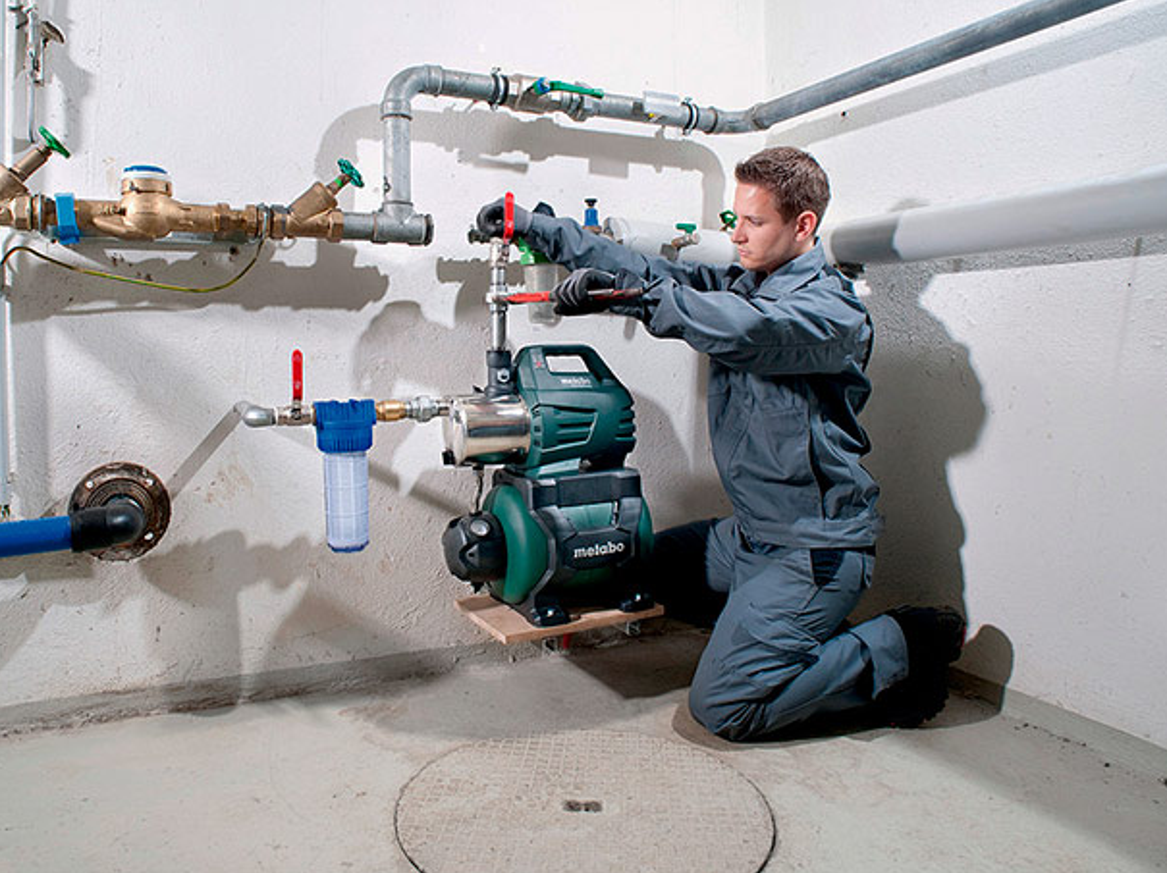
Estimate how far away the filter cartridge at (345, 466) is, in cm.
144.0
